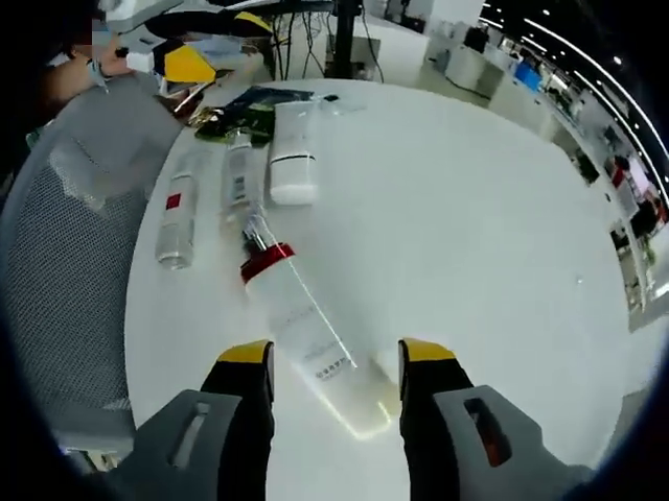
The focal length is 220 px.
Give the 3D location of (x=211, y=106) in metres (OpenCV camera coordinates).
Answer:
(-0.205, -0.230, 0.266)

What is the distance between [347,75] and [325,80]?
0.27 meters

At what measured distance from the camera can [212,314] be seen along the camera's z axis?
0.472 ft

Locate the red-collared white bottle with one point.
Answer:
[308,334]

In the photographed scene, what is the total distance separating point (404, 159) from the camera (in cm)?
23.4

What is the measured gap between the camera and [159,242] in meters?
0.14

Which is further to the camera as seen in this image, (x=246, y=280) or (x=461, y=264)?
(x=461, y=264)

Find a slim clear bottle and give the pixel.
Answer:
(239, 182)

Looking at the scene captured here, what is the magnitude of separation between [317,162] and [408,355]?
0.646 feet

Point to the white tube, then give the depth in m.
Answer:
(294, 147), 0.185 m

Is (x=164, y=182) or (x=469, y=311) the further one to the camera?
(x=164, y=182)

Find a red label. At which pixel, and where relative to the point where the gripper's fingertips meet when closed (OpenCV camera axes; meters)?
(175, 200), offset (-0.154, -0.096, 0.027)

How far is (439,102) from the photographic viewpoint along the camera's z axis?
0.33 meters

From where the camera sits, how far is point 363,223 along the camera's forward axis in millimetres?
189

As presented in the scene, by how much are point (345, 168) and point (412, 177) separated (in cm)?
7.3

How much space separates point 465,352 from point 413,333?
0.177 feet

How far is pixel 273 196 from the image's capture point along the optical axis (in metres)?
0.17

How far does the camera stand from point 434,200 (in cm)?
21.0

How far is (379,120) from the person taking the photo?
0.27 metres

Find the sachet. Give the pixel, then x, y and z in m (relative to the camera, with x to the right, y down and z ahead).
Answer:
(241, 111), at (-0.136, -0.195, 0.253)

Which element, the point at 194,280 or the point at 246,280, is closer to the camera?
the point at 246,280

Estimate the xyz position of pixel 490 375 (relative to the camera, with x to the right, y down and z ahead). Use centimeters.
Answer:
(13.7, 11.4, 13.5)
